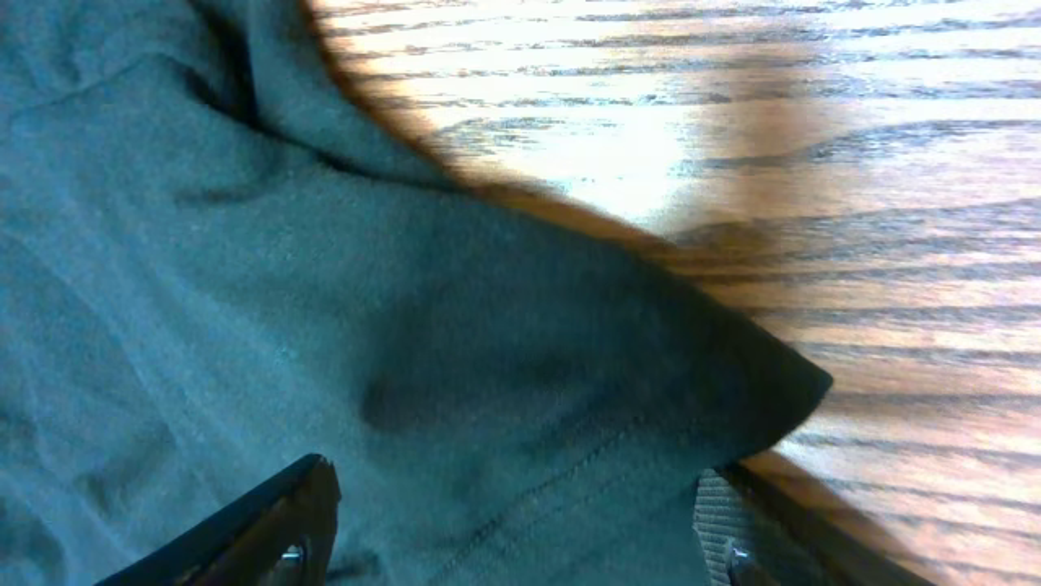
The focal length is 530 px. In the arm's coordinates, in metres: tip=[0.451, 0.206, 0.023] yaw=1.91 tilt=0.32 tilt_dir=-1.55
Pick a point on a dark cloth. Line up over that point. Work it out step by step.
Dark cloth: at (272, 301)
Going straight down, the gripper lands at: (543, 427)
Gap right in the image ≈ -0.062 m
Gap up in the image ≈ 0.023 m
Image right, in the arm's axes = (cos(yaw), sin(yaw)) = (cos(1.91), sin(1.91)) = (-0.333, 0.943)
Image up, in the arm's axes = (-sin(yaw), cos(yaw)) = (-0.943, -0.333)
Move = gap right × image right + gap up × image up = -0.062 × (-0.333, 0.943) + 0.023 × (-0.943, -0.333) = (-0.001, -0.066) m
New position = tip + move = (0.451, 0.206) + (-0.001, -0.066) = (0.450, 0.140) m
Length of the move = √((-0.001)² + (-0.066)²) = 0.066 m
Lined up before moving (within 0.02 m)? 0.066 ≥ 0.02, so no
